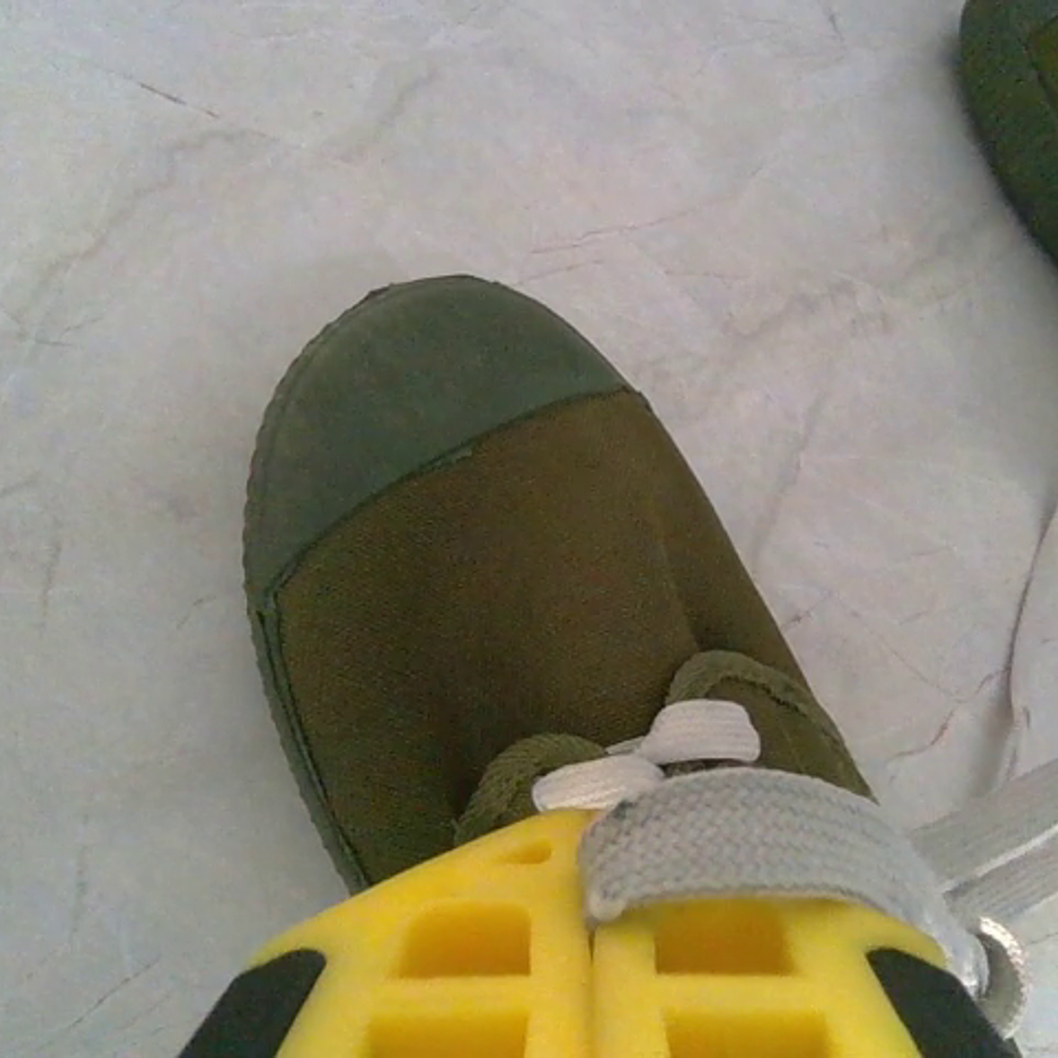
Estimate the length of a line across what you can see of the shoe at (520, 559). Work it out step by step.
Physical size ≈ 9.3 cm
Opposite edges: (251, 610), (719, 523)
Size in the image = √((719 - 251)² + (610 - 523)²) = 476 px
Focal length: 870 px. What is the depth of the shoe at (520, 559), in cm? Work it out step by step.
Depth = focal length · physical size / size in the image = 870 · 9.3 / 476 = 17.0 cm
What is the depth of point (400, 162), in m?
0.22
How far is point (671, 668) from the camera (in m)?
0.15
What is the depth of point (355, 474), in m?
0.15
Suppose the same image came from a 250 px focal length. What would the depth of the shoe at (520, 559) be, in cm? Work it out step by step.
Depth = focal length · physical size / size in the image = 250 · 9.3 / 476 = 4.9 cm
